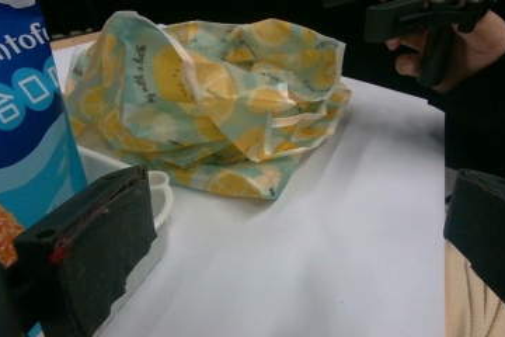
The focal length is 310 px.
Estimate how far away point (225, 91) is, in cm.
18.3
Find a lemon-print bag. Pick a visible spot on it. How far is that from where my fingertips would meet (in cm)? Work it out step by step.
Where the fingertips would meet: at (296, 189), depth ≈ 11.4 cm
Lemon-print bag: at (204, 100), depth ≈ 18.0 cm
Forward = object depth − fingertip depth = 18.0 − 11.4 = 6.6 cm
Right of the fingertips ≈ -4.9 cm
Down from the fingertips ≈ -4.8 cm
Straight-line distance = √(forward² + right² + down²) = √(6.6² + (-4.9)² + (-4.8)²) = 9.5 cm
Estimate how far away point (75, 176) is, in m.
0.161
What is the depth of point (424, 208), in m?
0.251
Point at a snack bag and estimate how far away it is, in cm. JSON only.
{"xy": [28, 167], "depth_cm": 11.9}
